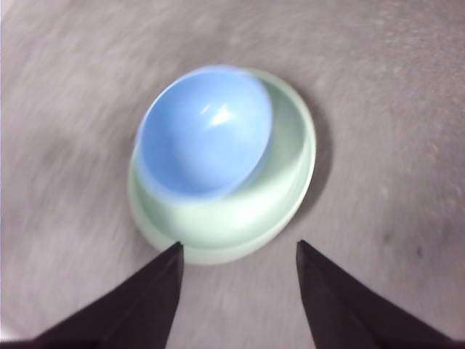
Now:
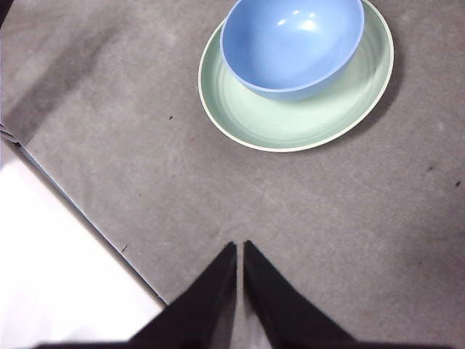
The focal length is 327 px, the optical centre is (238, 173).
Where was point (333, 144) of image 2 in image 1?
[280, 233]
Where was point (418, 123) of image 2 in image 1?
[360, 192]
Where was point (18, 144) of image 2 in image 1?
out of view
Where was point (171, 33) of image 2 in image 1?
[103, 144]
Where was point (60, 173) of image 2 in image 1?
[16, 320]
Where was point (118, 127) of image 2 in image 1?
[64, 257]
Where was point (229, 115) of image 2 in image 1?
[170, 223]
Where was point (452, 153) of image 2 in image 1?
[404, 220]
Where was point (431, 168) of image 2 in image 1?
[386, 241]
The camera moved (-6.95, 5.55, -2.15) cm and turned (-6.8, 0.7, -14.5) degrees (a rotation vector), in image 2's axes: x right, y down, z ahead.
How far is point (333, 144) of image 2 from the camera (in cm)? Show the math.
Same point in image 1: (280, 233)
Lens distortion: small
Without the rotation = (280, 233) rotated by (6.8, -0.7, 14.5) degrees = (264, 202)
Shift in x = 264 - 333 = -69 px
Pixels from centre = 264 - 238 = 26 px
Depth = (focal length * move right - pixels from centre * move ahead) / shift = (327 * (-6.95) - 26 * (-2.15)) / (-69) = (-2272.65 - (-55.9)) / (-69) = -2216.75 / (-69) = 32.1 cm
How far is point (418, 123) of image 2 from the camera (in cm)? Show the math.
Same point in image 1: (360, 192)
Lens distortion: small
Without the rotation = (360, 192) rotated by (6.8, -0.7, 14.5) degrees = (351, 183)
Shift in x = 351 - 418 = -67 px
Pixels from centre = 351 - 238 = 113 px
Depth = (focal length * move right - pixels from centre * move ahead) / shift = (327 * (-6.95) - 113 * (-2.15)) / (-67) = (-2272.65 - (-242.95)) / (-67) = -2029.7 / (-67) = 30.3 cm
